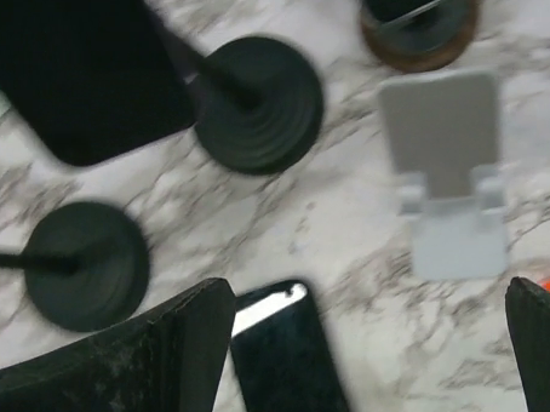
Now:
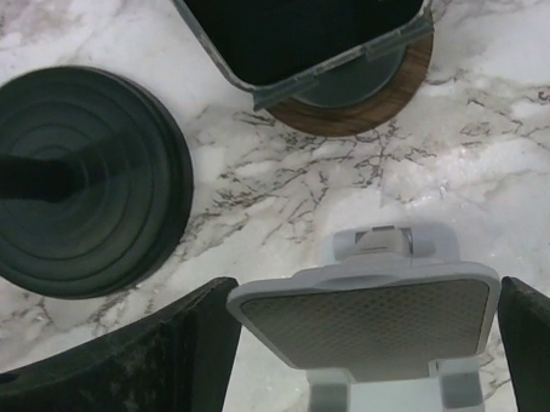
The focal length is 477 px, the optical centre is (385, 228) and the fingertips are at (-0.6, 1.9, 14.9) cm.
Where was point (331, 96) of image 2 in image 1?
[417, 45]
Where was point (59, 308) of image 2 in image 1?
[239, 183]
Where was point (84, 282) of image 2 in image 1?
[258, 163]
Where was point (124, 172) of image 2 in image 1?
[288, 93]
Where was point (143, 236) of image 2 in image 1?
[296, 133]
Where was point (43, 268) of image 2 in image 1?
[235, 153]
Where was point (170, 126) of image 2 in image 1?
[314, 71]
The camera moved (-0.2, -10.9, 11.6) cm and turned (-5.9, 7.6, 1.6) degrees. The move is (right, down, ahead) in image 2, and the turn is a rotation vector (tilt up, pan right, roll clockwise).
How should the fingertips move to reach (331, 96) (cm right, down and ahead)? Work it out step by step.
Match in image 1: (417, 45)
Lens distortion: small
Corrected for the turn = (417, 45) rotated by (5.9, -7.6, -1.6) degrees = (348, -14)
Parallax in y = -14 − 96 = -110 px
Pixels from centre = -14 − 228 = -242 px
Depth = (focal length × move down − pixels from centre × move ahead) / parallax = (477 × (-10.9) − (-242) × 11.6) / (-110) = (-5199.3 − (-2807.2)) / (-110) = -2392.1 / (-110) = 21.7 cm
Right of the camera = (x − centre x) × depth / focal length = (331 − 385) × 21.7 / 477 = -2.5 cm
Down from the camera = (y − centre y) × depth / focal length = (96 − 228) × 21.7 / 477 = -6.0 cm
From the fingertips = (right, down, depth) − fingertips = (-2.5, -6.0, 21.7) − (-0.6, 1.9, 14.9) = (-1.9, -7.9, 6.8) cm
If I closed now, would that point be between the fingertips? no
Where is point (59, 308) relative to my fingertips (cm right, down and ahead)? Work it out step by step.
Match in image 1: (239, 183)
Lens distortion: small
Corrected for the turn = (239, 183) rotated by (5.9, -7.6, -1.6) degrees = (161, 134)
Parallax in y = 134 − 308 = -174 px
Pixels from centre = 134 − 228 = -94 px
Depth = (focal length × move down − pixels from centre × move ahead) / parallax = (477 × (-10.9) − (-94) × 11.6) / (-174) = (-5199.3 − (-1090.4)) / (-174) = -4108.9 / (-174) = 23.6 cm
Right of the camera ≈ -16.4 cm
Down from the camera ≈ 4.0 cm
From the fingertips = (right, down, depth) − fingertips = (-16.4, 4.0, 23.6) − (-0.6, 1.9, 14.9) = (-15.8, 2.1, 8.7) cm
If I closed now, would that point be between the fingertips? no
